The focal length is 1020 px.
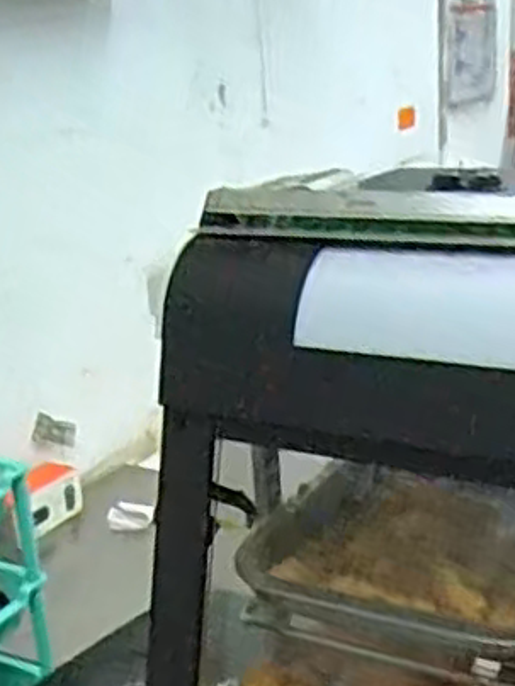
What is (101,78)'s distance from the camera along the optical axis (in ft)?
5.820

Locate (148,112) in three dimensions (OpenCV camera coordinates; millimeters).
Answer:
(-196, -412, 1879)

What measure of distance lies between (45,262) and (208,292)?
1188mm

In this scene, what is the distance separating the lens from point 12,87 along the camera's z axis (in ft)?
5.351

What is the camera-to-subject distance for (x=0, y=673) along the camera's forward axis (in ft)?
3.657

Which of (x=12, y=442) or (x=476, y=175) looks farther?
(x=12, y=442)

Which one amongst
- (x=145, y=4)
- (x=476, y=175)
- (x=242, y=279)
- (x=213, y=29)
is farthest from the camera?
(x=213, y=29)

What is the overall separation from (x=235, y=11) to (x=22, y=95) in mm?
586

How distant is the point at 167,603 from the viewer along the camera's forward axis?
0.626m

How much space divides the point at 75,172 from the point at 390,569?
1277mm

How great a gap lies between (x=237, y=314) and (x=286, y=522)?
0.150 m

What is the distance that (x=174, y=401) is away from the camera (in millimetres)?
620

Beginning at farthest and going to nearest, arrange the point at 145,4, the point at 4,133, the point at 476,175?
the point at 145,4, the point at 4,133, the point at 476,175

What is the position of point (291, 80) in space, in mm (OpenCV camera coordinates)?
(75, -571, 2283)

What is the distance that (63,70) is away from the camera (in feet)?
5.604

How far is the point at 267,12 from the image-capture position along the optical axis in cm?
217.1

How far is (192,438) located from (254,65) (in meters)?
1.645

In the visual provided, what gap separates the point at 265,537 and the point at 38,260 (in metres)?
1.171

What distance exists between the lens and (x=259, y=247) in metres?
0.616

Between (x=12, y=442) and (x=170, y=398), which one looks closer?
(x=170, y=398)

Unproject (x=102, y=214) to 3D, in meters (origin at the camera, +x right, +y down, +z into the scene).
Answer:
(-0.275, -0.226, 1.843)

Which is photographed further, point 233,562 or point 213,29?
point 213,29

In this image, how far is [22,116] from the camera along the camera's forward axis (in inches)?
65.36
